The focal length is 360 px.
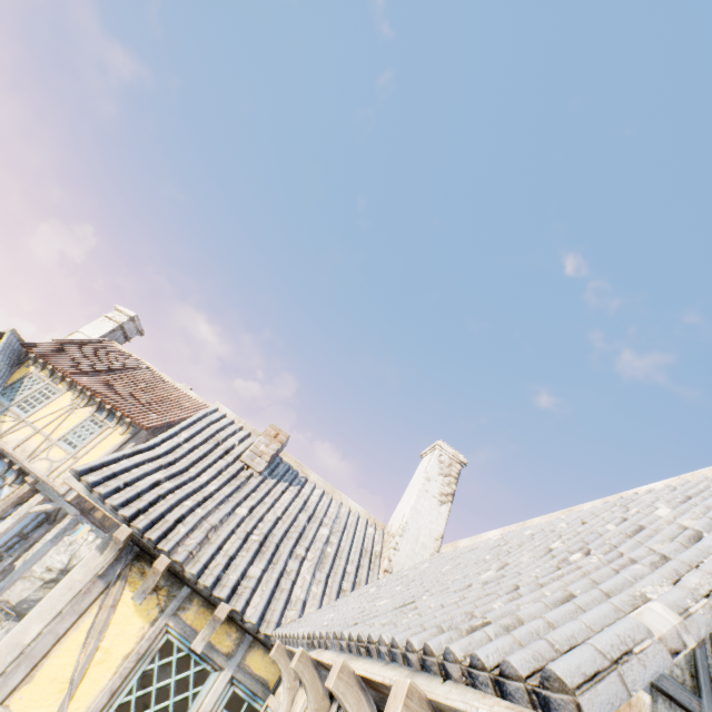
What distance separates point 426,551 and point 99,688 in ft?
18.2

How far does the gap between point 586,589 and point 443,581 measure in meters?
2.35

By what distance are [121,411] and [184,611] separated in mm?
10686

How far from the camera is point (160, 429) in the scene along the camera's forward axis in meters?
14.2

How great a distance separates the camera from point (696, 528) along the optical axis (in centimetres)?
210

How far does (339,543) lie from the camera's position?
7062 mm

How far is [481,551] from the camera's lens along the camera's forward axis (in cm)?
475

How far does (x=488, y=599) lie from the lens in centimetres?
221

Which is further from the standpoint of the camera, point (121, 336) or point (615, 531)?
point (121, 336)

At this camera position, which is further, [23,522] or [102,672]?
[23,522]

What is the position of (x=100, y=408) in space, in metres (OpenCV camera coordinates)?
(-9.75, 2.02, 13.60)

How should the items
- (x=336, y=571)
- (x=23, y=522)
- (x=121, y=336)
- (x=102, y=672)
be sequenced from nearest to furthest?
(x=102, y=672) → (x=336, y=571) → (x=23, y=522) → (x=121, y=336)

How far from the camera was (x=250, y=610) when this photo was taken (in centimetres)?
477

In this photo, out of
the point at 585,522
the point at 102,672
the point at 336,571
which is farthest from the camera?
the point at 336,571

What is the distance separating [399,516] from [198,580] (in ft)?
15.0

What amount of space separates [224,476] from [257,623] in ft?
8.90

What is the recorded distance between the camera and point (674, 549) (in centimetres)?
195

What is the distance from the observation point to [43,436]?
41.3ft

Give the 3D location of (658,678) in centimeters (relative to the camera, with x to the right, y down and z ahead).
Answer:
(165, 176, 194)

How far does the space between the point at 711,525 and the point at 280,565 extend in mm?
5408

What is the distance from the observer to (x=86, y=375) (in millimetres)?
14461

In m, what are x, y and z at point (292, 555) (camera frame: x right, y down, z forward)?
(-1.09, 3.42, 6.09)
